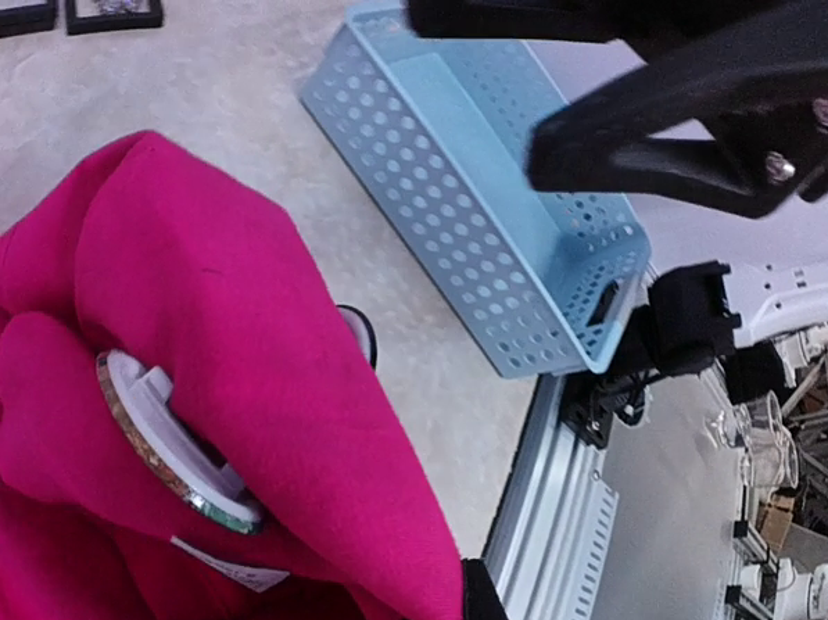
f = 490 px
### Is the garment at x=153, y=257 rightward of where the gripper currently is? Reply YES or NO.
NO.

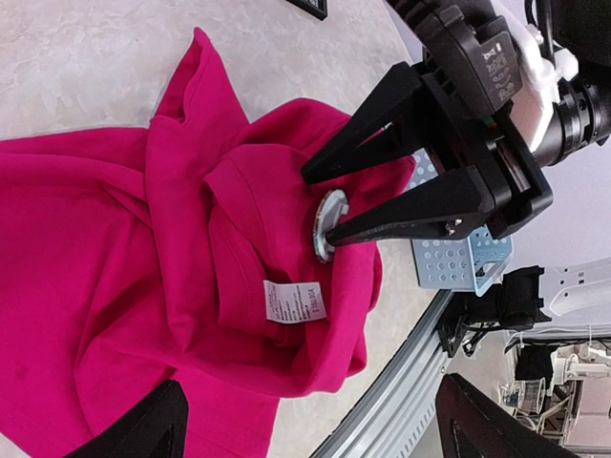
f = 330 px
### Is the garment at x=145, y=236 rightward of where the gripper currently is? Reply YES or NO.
NO.

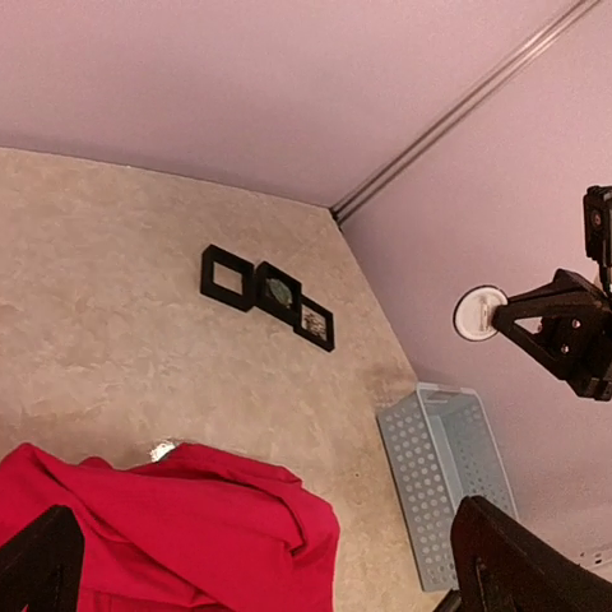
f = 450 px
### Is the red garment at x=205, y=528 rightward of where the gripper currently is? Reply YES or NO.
NO.

